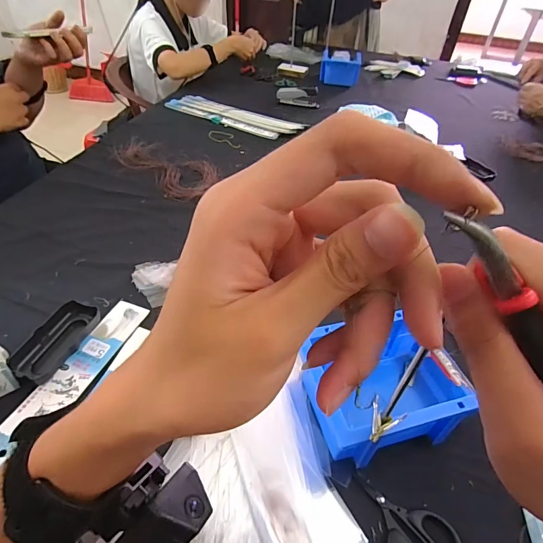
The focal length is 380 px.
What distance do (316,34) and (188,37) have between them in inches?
29.51

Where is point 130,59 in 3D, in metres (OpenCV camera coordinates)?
(-0.556, -0.834, 1.477)

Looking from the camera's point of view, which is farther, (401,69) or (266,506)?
(401,69)

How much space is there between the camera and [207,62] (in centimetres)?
125.4

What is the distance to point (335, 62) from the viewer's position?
135.2 centimetres

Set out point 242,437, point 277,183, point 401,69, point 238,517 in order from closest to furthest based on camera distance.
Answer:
point 277,183 → point 238,517 → point 242,437 → point 401,69

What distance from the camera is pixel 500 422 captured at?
13.2 centimetres

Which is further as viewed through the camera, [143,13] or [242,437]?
[143,13]

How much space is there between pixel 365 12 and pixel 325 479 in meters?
2.17

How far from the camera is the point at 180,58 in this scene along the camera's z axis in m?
1.19

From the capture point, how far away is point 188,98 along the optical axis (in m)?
1.15

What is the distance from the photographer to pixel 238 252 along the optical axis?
0.12 m

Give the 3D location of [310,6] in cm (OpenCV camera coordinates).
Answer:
(19.5, -133.2, 188.6)

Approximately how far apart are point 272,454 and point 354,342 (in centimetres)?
27.8

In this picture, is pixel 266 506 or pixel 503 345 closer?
pixel 503 345

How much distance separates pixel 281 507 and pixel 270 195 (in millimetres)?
328

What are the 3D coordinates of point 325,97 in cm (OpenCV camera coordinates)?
(19.3, -62.1, 133.8)

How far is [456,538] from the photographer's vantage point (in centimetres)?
33.9

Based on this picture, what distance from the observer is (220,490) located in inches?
13.92

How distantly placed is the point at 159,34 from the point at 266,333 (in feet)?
4.93

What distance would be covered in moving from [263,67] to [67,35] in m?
0.92

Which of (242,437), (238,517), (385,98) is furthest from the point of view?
(385,98)

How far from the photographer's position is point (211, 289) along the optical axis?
12.6 centimetres
